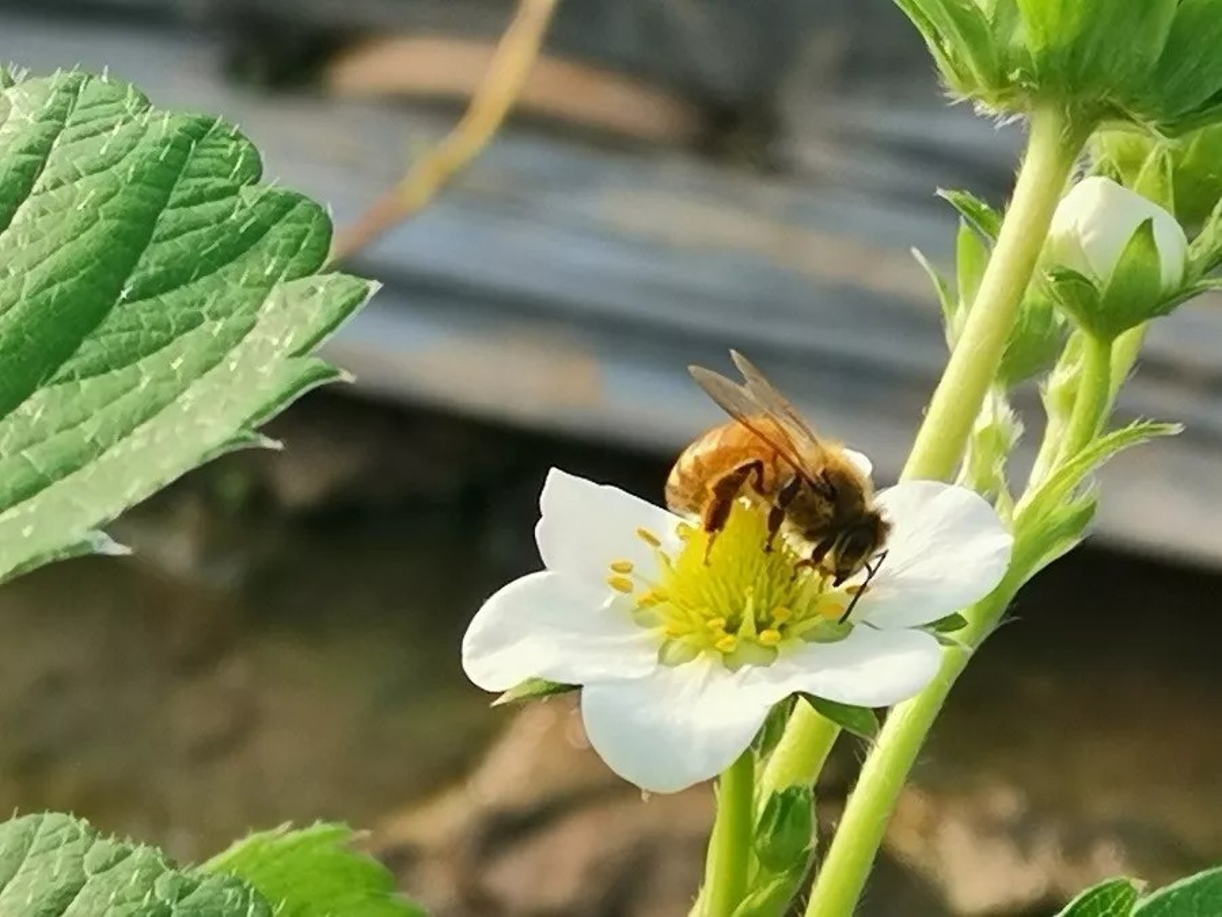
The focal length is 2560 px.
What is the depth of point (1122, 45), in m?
0.125
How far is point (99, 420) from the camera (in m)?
0.127
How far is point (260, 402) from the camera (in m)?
0.124
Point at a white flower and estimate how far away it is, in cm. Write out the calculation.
Location: (720, 620)
Opposite edges: (463, 652), (1001, 575)
Apparent size = sqrt((1001 - 463)^2 + (652 - 575)^2) = 543 px
Actual size: about 2.8 cm
Distance = focal length * actual size / apparent size = 2560 * 2.8 / 543 = 13.2 cm
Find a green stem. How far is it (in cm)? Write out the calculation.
Location: (998, 296)
Opposite edges: (928, 476), (1063, 112)
Apparent size = sqrt((1063 - 928)^2 + (476 - 112)^2) = 388 px
Actual size: about 2.0 cm
Distance = focal length * actual size / apparent size = 2560 * 2.0 / 388 = 13.2 cm
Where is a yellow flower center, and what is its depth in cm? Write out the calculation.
Location: (732, 595)
Opposite edges: (607, 582), (849, 603)
Apparent size = sqrt((849 - 607)^2 + (603 - 582)^2) = 243 px
Actual size: about 1.3 cm
Distance = focal length * actual size / apparent size = 2560 * 1.3 / 243 = 13.7 cm
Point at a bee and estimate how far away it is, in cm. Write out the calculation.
Location: (777, 476)
Opposite edges: (690, 370), (877, 554)
Apparent size = sqrt((877 - 690)^2 + (554 - 370)^2) = 262 px
Actual size: about 1.5 cm
Distance = focal length * actual size / apparent size = 2560 * 1.5 / 262 = 14.7 cm
